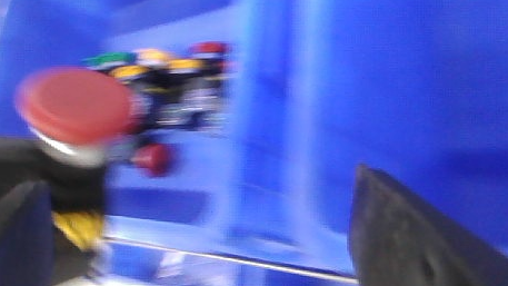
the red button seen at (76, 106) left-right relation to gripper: left
